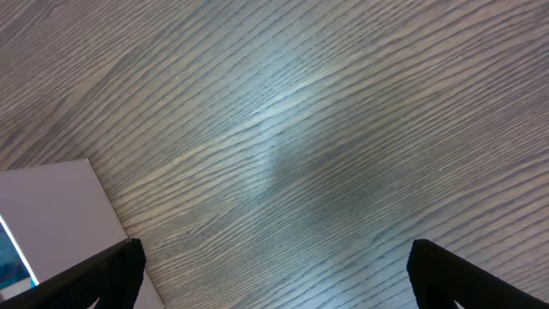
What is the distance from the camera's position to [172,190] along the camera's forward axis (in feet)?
0.968

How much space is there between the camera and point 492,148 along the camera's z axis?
0.840ft

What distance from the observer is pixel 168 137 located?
29.0 cm

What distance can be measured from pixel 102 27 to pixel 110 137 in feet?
0.374

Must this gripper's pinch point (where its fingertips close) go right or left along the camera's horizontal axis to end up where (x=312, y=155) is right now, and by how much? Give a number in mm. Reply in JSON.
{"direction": "right", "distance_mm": 40}

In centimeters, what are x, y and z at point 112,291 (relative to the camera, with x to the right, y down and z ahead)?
(-4.7, 4.1, 8.1)

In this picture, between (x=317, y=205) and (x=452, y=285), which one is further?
(x=317, y=205)

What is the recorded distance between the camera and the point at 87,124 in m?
0.299

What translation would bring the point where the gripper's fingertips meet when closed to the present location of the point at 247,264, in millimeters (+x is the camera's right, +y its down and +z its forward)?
(-26, 83, 199)

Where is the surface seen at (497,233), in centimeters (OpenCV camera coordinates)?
(21.6, 7.7, 26.3)

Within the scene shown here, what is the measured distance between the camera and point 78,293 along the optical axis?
6.7 centimetres

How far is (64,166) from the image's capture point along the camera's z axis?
27.0cm

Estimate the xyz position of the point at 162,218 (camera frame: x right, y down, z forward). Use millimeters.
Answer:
(-118, 70, 300)

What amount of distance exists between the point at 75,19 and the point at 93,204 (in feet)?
0.638

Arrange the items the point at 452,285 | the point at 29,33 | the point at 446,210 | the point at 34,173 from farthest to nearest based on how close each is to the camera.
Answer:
the point at 29,33, the point at 446,210, the point at 34,173, the point at 452,285

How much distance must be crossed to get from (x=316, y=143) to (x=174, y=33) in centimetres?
18.0

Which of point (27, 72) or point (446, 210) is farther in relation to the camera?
point (27, 72)

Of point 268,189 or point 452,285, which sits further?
point 268,189

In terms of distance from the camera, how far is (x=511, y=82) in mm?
249

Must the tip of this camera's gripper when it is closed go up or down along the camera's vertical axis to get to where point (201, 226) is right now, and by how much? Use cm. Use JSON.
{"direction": "down", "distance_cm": 4.3}

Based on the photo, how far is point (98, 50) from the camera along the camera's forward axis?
11.38 inches

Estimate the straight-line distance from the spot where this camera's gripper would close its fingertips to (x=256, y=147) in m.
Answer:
0.191

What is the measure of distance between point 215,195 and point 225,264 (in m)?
0.076

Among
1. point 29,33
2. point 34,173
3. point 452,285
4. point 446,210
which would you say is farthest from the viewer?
point 29,33

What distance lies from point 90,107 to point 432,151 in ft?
1.155

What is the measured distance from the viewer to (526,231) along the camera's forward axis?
10.24 inches

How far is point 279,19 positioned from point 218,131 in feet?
0.408
